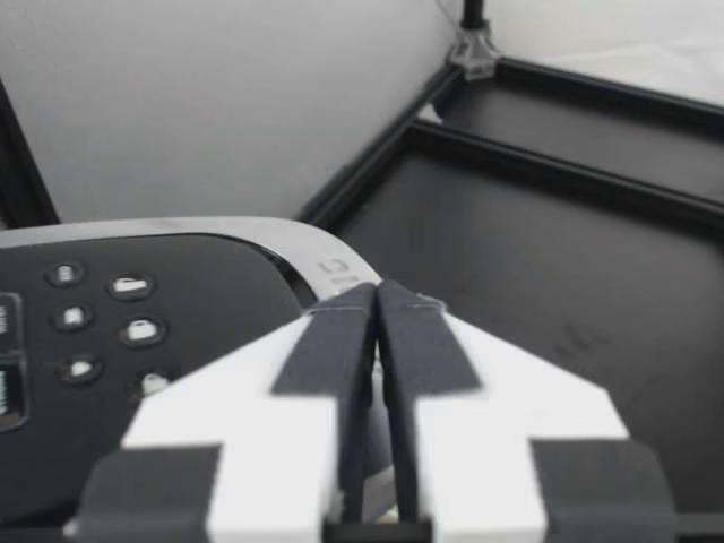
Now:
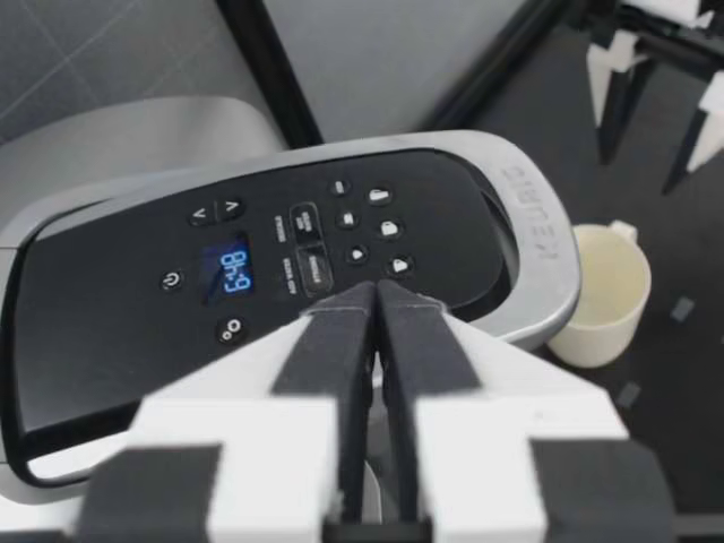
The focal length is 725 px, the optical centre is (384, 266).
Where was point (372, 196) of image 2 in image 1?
[119, 286]
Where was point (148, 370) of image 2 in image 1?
out of view
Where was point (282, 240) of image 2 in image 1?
out of view
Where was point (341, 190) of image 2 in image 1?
[67, 278]
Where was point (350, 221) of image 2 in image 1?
[76, 319]
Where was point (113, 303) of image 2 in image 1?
out of view
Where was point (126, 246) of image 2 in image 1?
out of view
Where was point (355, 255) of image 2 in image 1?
[78, 369]
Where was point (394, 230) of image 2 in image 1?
[150, 332]
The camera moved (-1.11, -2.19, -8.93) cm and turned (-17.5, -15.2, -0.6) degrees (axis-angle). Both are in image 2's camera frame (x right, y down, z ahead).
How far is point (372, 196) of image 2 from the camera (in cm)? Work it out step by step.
Same point in image 1: (119, 286)
Lens distortion: small
Corrected for the turn = (119, 286) rotated by (17.5, 15.2, 0.6) degrees = (318, 62)
Disparity in y = 62 - 196 = -134 px
Pixels from centre = 62 - 266 = -204 px
Depth = (focal length * move down - pixels from centre * move ahead) / disparity = (725 * (-2.19) - (-204) * (-8.93)) / (-134) = (-1587.75 - 1821.72) / (-134) = -3409.47 / (-134) = 25.4 cm
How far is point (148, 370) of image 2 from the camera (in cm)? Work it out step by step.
Same point in image 1: out of view, so can't triangulate
Depth by eye ≈ 22.9 cm
